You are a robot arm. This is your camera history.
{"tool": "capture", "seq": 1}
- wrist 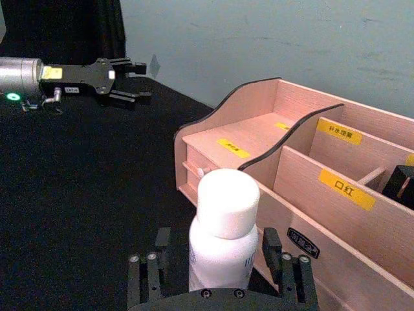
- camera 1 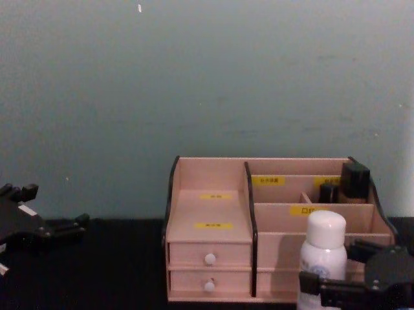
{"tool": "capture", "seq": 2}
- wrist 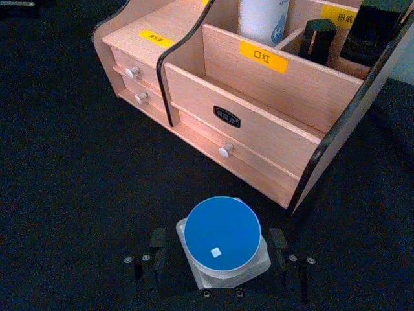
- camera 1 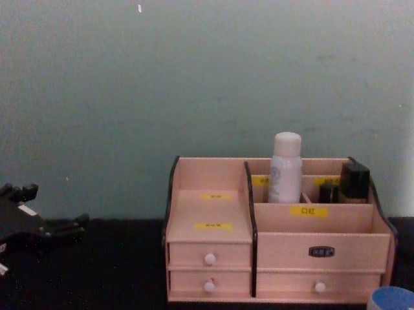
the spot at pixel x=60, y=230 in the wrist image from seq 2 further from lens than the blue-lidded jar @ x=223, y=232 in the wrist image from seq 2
Yes.
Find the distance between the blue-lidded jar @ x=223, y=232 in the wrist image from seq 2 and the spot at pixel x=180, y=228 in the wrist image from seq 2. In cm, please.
Going straight from the blue-lidded jar @ x=223, y=232 in the wrist image from seq 2 to the spot at pixel x=180, y=228 in the wrist image from seq 2 covers 6.0cm.
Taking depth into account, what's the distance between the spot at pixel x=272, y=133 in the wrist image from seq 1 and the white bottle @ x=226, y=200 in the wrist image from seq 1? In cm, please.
Taking depth into account, the spot at pixel x=272, y=133 in the wrist image from seq 1 and the white bottle @ x=226, y=200 in the wrist image from seq 1 are 23.5cm apart.
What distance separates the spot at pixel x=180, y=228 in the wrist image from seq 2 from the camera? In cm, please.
The camera sees the spot at pixel x=180, y=228 in the wrist image from seq 2 at a depth of 21.9cm.
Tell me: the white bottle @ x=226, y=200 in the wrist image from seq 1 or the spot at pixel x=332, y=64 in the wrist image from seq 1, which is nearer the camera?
Comparing the white bottle @ x=226, y=200 in the wrist image from seq 1 and the spot at pixel x=332, y=64 in the wrist image from seq 1, the smaller distance from the camera belongs to the white bottle @ x=226, y=200 in the wrist image from seq 1.
